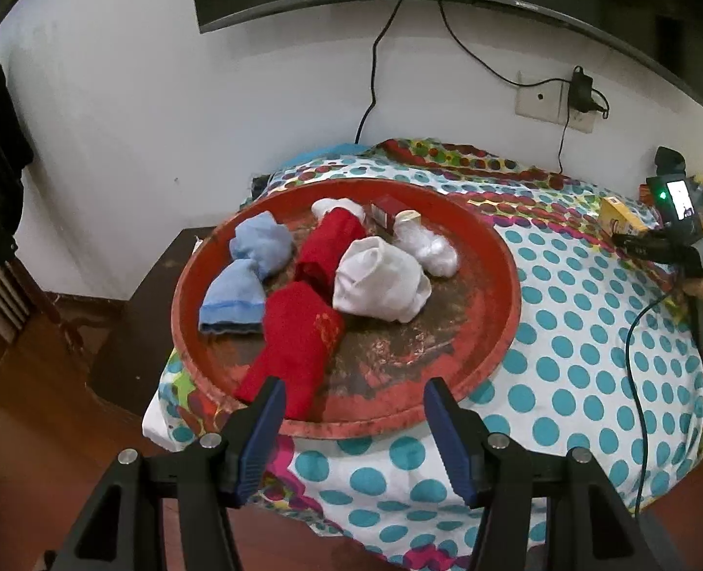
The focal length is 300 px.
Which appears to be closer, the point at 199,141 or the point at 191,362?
the point at 191,362

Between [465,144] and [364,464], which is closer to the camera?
[364,464]

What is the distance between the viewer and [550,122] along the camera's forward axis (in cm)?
39.3

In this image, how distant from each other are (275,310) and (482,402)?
0.545ft

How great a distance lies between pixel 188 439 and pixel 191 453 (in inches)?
10.62

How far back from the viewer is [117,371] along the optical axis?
398 millimetres

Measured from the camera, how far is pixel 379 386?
0.697ft

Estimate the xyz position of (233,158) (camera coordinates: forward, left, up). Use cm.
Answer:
(56.0, 24.9, 27.2)

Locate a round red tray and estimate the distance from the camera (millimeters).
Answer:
(486, 258), 287 millimeters

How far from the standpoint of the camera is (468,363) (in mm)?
218

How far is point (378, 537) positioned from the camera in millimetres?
179

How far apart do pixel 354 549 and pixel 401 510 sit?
575mm

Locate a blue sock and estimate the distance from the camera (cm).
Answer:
(248, 277), 25.2 cm

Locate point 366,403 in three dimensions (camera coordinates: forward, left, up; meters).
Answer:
(0.203, -0.011, -0.085)

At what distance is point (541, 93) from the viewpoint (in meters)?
0.358

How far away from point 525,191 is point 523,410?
379mm

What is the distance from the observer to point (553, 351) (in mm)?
215

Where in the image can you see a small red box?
[384, 211]

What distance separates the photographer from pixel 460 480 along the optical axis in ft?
0.218

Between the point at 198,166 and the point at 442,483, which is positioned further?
the point at 198,166
